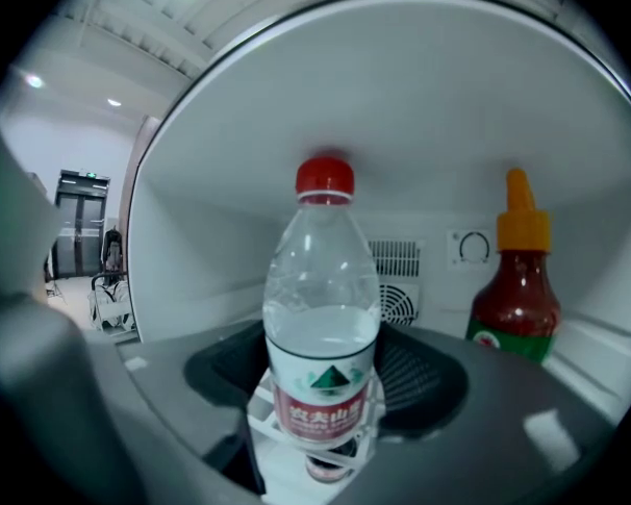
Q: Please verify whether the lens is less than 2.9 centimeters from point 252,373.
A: No
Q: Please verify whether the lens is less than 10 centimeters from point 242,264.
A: No
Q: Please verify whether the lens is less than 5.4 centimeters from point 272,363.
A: No
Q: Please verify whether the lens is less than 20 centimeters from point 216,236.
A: Yes
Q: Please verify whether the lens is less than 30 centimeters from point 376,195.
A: Yes
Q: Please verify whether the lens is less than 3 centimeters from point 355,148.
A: No
